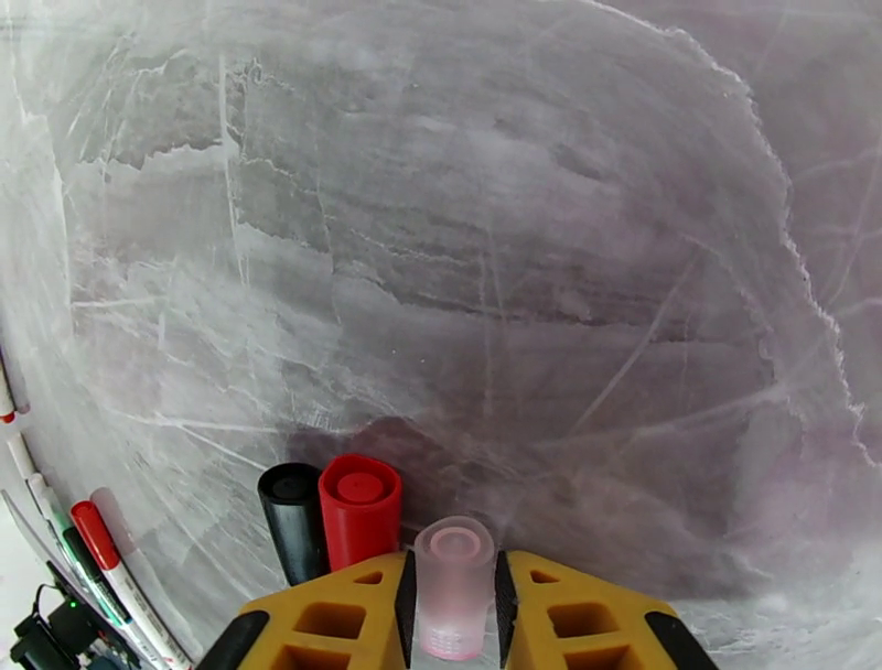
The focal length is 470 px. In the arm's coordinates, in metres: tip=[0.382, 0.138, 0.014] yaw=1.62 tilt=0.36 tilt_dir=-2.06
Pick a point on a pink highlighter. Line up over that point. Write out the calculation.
Pink highlighter: at (454, 550)
Spot straight below the gripper: (464, 569)
Error right in the image ≈ -0.001 m
Error up in the image ≈ 0.008 m
Image right, in the arm's axes = (cos(yaw), sin(yaw)) = (cos(1.62), sin(1.62)) = (-0.049, 0.999)
Image up, in the arm's axes = (-sin(yaw), cos(yaw)) = (-0.999, -0.049)
Move = error right · image right + error up · image up = -0.001 · (-0.049, 0.999) + 0.008 · (-0.999, -0.049) = (-0.008, -0.001) m
Goal = tip + move = (0.382, 0.138) + (-0.008, -0.001) = (0.374, 0.137) m
Length of the move = √((-0.008)² + (-0.001)²) = 0.008 m
Lined up before the move (within 0.02 m)? 0.008 < 0.02, so yes
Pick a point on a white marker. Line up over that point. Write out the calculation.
White marker: at (87, 517)
Spot straight below the gripper: (464, 569)
Error right in the image ≈ -0.200 m
Error up in the image ≈ -0.063 m (measured parallel to the ground, though from here the point appears above the landing spot)
Image right, in the arm's axes = (cos(yaw), sin(yaw)) = (cos(1.62), sin(1.62)) = (-0.049, 0.999)
Image up, in the arm's axes = (-sin(yaw), cos(yaw)) = (-0.999, -0.049)
Move = error right · image right + error up · image up = -0.200 · (-0.049, 0.999) + (-0.063) · (-0.999, -0.049) = (0.073, -0.197) m
Goal = tip + move = (0.382, 0.138) + (0.073, -0.197) = (0.455, -0.059) m
Length of the move = √(0.073² + (-0.197)²) = 0.210 m
Lined up before the move (within 0.02 m)? 0.210 ≥ 0.02, so no
